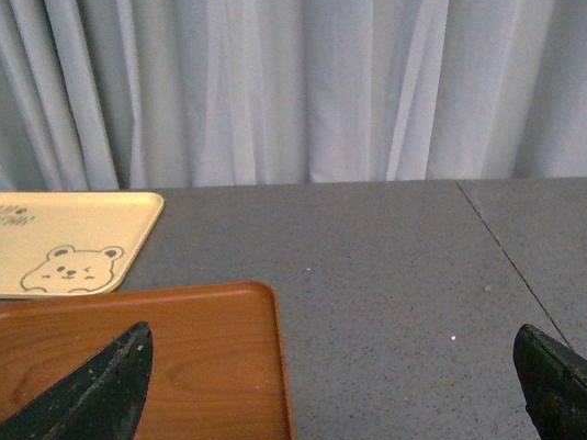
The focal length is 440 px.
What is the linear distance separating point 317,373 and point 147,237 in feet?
1.01

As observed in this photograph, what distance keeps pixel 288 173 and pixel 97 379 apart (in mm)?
645

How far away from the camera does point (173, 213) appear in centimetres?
62.9

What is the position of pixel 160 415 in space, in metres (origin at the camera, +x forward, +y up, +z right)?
(0.347, -0.158, -0.108)

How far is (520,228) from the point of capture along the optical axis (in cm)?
58.2

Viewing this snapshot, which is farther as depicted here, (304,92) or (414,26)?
(304,92)

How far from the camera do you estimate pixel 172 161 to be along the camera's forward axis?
0.69 meters

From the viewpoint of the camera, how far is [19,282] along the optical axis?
0.50 m

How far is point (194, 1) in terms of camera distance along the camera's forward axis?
547mm

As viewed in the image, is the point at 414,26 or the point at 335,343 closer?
the point at 335,343

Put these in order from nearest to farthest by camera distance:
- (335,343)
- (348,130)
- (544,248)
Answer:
(335,343)
(544,248)
(348,130)

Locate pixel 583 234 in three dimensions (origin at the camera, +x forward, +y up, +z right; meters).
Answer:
(0.568, -0.019, 0.382)

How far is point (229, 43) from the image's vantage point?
576 mm

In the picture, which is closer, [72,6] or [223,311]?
[223,311]

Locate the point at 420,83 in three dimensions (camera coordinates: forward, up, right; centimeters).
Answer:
(59.9, 18.5, 17.3)

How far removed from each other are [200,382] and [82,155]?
0.46 meters

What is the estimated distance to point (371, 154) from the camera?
0.67 m

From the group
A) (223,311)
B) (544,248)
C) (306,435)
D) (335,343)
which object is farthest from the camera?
(544,248)

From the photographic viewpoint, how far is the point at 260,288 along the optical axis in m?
0.47

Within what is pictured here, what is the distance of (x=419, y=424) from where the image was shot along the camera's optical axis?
0.34m

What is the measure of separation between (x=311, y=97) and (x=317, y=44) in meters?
0.07

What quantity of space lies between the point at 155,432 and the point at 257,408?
0.08m

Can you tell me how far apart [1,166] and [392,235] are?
59.6 centimetres
